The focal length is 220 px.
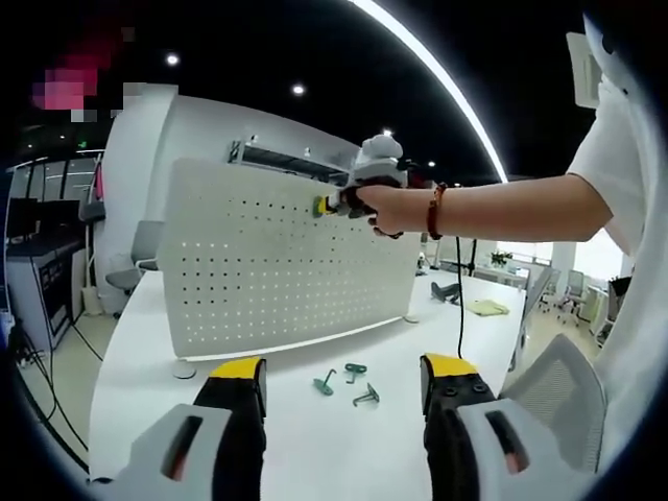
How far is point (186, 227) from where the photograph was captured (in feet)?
0.98

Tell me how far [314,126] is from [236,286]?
3310 mm

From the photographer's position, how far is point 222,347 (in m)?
0.37

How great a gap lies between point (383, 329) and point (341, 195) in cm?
45.0

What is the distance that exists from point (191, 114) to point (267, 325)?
2918 millimetres

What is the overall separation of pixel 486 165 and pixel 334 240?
201.64 inches

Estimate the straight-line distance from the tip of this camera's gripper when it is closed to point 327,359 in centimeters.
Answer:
36.7

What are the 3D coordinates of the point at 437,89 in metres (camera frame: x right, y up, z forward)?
(1.242, 2.099, 1.995)

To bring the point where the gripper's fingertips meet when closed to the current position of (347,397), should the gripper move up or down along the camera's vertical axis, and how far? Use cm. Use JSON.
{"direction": "down", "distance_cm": 19.8}

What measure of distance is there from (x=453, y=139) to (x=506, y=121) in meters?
1.22

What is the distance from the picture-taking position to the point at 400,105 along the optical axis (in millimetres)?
2598

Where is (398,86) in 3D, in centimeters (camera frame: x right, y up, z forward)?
(74.4, 214.8, 212.5)

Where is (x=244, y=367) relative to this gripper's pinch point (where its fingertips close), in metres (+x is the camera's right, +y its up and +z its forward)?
(-0.044, -0.004, -0.034)

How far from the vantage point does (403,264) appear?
68.3cm

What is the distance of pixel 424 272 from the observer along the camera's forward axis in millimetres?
1738

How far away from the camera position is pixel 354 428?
25.4 centimetres

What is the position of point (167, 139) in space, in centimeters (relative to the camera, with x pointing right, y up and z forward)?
(-204.8, 138.0, 174.7)

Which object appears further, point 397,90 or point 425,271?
point 397,90

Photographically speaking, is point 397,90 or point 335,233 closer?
point 335,233

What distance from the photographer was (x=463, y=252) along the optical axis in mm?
4922

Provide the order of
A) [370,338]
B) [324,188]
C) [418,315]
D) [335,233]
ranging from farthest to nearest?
[418,315], [370,338], [335,233], [324,188]

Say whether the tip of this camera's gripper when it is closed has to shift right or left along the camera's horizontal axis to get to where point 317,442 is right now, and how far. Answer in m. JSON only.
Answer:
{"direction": "left", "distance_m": 0.027}

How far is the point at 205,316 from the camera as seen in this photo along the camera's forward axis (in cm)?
34.0

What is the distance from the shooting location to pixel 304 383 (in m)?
0.35

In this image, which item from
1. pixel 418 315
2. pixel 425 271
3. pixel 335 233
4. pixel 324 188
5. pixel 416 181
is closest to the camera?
pixel 324 188

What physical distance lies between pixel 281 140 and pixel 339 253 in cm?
287.0

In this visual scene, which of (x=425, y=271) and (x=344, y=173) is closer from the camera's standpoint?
(x=425, y=271)
